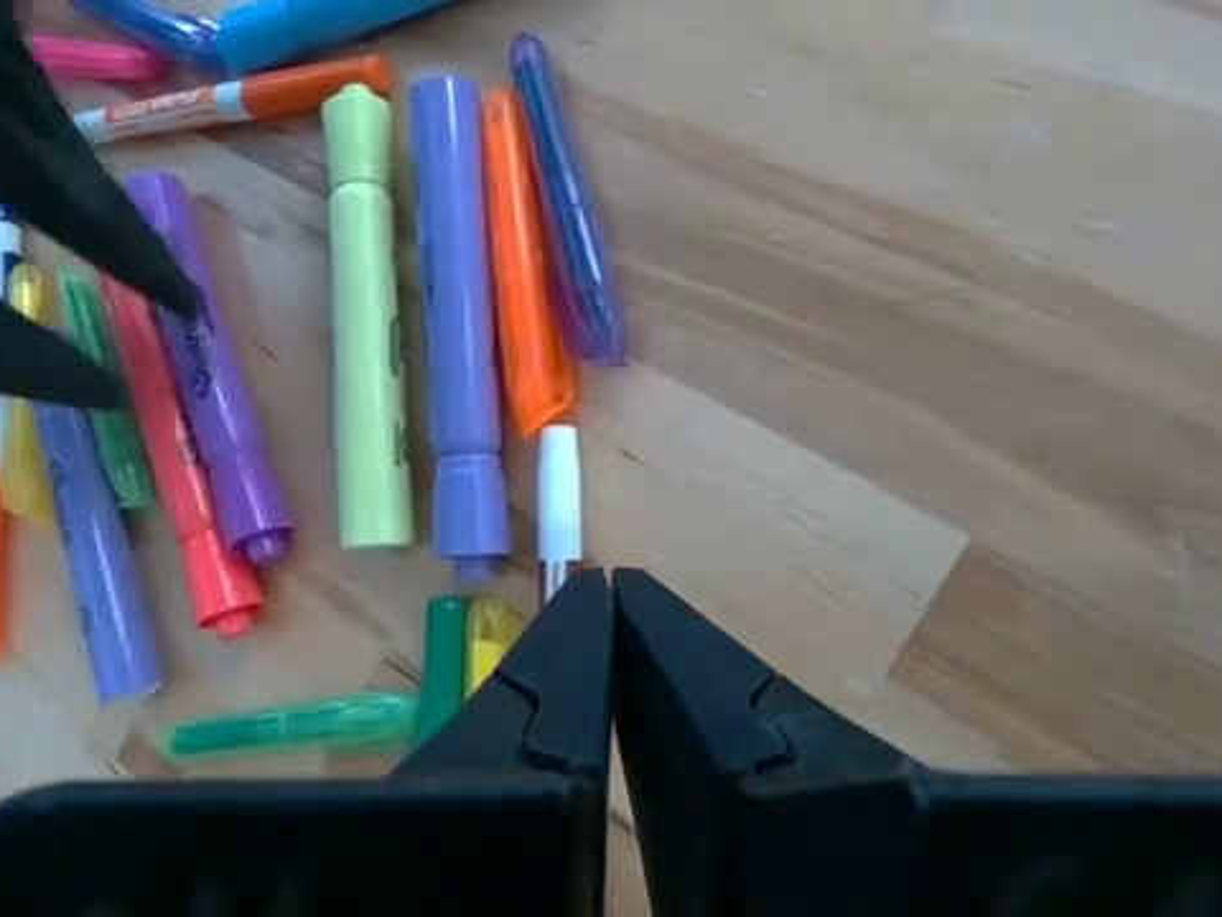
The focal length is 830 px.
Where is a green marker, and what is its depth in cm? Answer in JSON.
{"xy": [372, 431], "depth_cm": 20.0}
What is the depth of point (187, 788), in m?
0.04
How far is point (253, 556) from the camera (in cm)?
21.5
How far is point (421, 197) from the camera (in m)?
0.20
